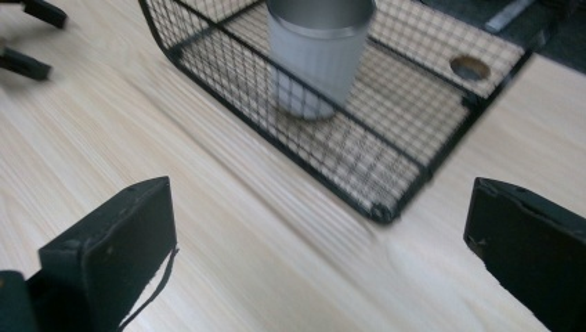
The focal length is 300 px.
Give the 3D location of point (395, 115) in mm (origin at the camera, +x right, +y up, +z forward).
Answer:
(110, 53, 319)

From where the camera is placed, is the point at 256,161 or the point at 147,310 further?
the point at 256,161

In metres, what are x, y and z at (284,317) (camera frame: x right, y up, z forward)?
(-0.006, -0.112, 0.220)

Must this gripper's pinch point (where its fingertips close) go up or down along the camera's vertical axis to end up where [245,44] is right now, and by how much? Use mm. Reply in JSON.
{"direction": "up", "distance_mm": 97}

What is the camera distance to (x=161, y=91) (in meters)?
0.332

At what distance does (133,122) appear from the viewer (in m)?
0.310

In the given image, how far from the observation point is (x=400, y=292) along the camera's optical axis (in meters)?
0.231

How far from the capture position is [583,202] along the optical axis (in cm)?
27.4

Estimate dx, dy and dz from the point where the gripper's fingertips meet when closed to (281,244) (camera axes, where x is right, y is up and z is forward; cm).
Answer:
(-1.8, -5.8, 13.5)

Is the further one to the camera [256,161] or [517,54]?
[517,54]

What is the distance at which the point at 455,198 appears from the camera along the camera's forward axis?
27.3 cm

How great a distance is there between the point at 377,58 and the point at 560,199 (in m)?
0.235

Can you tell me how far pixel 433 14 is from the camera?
41.9 centimetres

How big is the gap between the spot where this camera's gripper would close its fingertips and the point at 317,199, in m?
0.159

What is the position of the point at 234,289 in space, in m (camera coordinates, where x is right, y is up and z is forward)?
(-0.044, -0.095, 0.229)

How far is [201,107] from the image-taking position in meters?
0.322

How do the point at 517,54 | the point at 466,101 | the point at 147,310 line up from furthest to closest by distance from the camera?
the point at 517,54 → the point at 466,101 → the point at 147,310

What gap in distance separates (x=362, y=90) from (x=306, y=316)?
238 millimetres

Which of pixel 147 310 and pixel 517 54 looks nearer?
pixel 147 310

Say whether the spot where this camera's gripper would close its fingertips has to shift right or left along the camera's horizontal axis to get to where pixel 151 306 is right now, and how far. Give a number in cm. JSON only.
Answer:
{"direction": "left", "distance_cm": 11.3}

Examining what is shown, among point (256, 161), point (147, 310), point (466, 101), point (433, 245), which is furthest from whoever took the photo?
point (466, 101)

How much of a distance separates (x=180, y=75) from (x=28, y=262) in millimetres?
226

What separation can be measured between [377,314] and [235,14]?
1.276 feet

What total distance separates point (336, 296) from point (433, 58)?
1.009 ft

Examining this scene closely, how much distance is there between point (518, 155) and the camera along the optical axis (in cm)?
30.0

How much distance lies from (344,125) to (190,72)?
184 millimetres

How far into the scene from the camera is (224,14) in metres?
0.409
